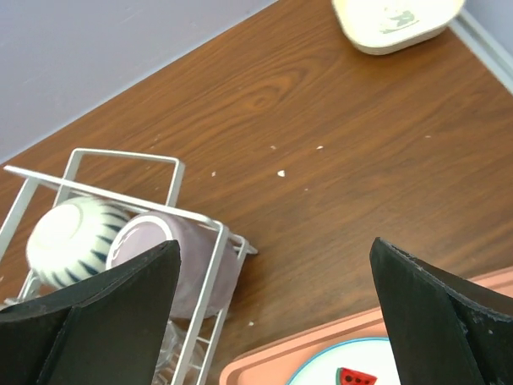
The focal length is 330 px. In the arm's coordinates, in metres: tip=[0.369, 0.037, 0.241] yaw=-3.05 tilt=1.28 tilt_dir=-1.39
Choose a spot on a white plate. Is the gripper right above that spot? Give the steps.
White plate: pixel (318, 384)
Where the gripper would land: (339, 302)
Gap right in the image: about -0.021 m
Gap up in the image: about -0.074 m
Image right, in the arm's axes = (cos(yaw), sin(yaw)) = (cos(-3.05), sin(-3.05)) = (-0.996, -0.091)
Image up, in the arm's axes = (-sin(yaw), cos(yaw)) = (0.091, -0.996)
Move = gap right * image right + gap up * image up = -0.021 * (-0.996, -0.091) + (-0.074) * (0.091, -0.996) = (0.014, 0.076) m
New position = tip + move = (0.369, 0.037) + (0.014, 0.076) = (0.383, 0.113) m
Length of the move = sqrt(0.014^2 + 0.076^2) = 0.077 m
Lined up (within 0.02 m)? 0.077 >= 0.02, so no
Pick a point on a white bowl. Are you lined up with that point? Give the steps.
White bowl: pixel (70, 241)
Where the gripper would land: (339, 302)
Gap right in the image: about -0.247 m
Gap up in the image: about 0.055 m
Image right, in the arm's axes = (cos(yaw), sin(yaw)) = (cos(-3.05), sin(-3.05)) = (-0.996, -0.091)
Image up, in the arm's axes = (-sin(yaw), cos(yaw)) = (0.091, -0.996)
Move = gap right * image right + gap up * image up = -0.247 * (-0.996, -0.091) + 0.055 * (0.091, -0.996) = (0.251, -0.032) m
New position = tip + move = (0.369, 0.037) + (0.251, -0.032) = (0.620, 0.005) m
Length of the move = sqrt(0.251^2 + (-0.032)^2) = 0.253 m
Lined up (within 0.02 m)? 0.253 >= 0.02, so no
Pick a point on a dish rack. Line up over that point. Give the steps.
Dish rack: pixel (66, 188)
Where the gripper would land: (339, 302)
Gap right in the image: about -0.281 m
Gap up in the image: about 0.121 m
Image right, in the arm's axes = (cos(yaw), sin(yaw)) = (cos(-3.05), sin(-3.05)) = (-0.996, -0.091)
Image up, in the arm's axes = (-sin(yaw), cos(yaw)) = (0.091, -0.996)
Move = gap right * image right + gap up * image up = -0.281 * (-0.996, -0.091) + 0.121 * (0.091, -0.996) = (0.291, -0.095) m
New position = tip + move = (0.369, 0.037) + (0.291, -0.095) = (0.660, -0.058) m
Length of the move = sqrt(0.291^2 + (-0.095)^2) = 0.306 m
Lined up before moving (within 0.02 m)? 0.306 >= 0.02, so no
